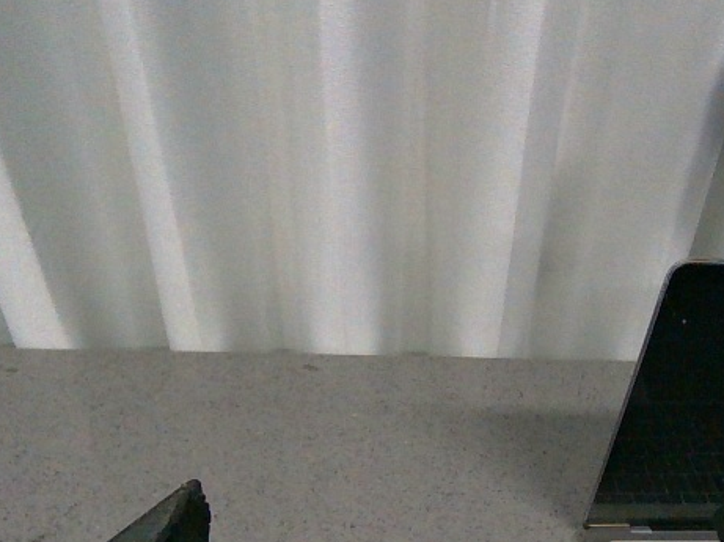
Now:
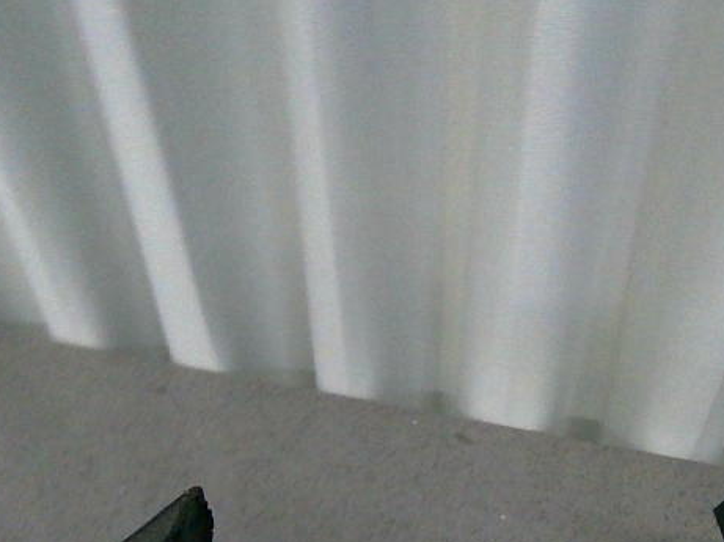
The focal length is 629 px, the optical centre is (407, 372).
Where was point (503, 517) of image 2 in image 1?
[354, 415]
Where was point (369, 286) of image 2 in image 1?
[208, 243]
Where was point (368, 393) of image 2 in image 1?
[220, 346]
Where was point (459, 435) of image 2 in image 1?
[307, 365]
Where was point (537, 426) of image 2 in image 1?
[373, 348]
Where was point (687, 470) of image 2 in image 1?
[496, 364]
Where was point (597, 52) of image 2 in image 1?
[366, 22]
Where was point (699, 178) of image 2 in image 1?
[460, 118]
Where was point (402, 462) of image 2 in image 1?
[261, 391]
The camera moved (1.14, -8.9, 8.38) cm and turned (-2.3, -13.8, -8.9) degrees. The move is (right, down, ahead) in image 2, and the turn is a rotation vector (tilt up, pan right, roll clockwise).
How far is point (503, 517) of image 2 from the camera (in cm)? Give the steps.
Match in image 1: (354, 415)
Lens distortion: small
Corrected for the turn = (354, 415) rotated by (2.3, 13.8, 8.9) degrees = (502, 393)
Disparity in y = 393 - 517 = -124 px
Pixels from centre = 393 - 372 = 21 px
Depth = (focal length · move down - pixels from centre · move ahead) / disparity = (629 · (-8.9) - 21 · 8.38) / (-124) = (-5598.1 - 175.98) / (-124) = -5774.08 / (-124) = 46.6 cm
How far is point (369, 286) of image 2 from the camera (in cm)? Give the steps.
Match in image 1: (208, 243)
Lens distortion: small
Corrected for the turn = (208, 243) rotated by (2.3, 13.8, 8.9) degrees = (387, 205)
Disparity in y = 205 - 286 = -81 px
Pixels from centre = 205 - 372 = -167 px
Depth = (focal length · move down - pixels from centre · move ahead) / disparity = (629 · (-8.9) - (-167) · 8.38) / (-81) = (-5598.1 - (-1399.46)) / (-81) = -4198.64 / (-81) = 51.8 cm
